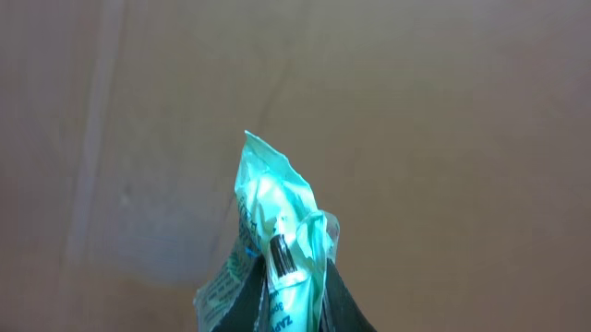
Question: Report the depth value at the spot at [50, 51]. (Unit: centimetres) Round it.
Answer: 24 centimetres

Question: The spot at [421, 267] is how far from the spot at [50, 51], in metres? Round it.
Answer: 0.43 metres

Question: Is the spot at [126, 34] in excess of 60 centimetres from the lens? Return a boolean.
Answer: False

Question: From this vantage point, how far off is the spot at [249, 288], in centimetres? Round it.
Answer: 7 centimetres

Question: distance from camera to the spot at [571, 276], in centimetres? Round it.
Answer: 37 centimetres

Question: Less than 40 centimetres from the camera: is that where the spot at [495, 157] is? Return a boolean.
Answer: True

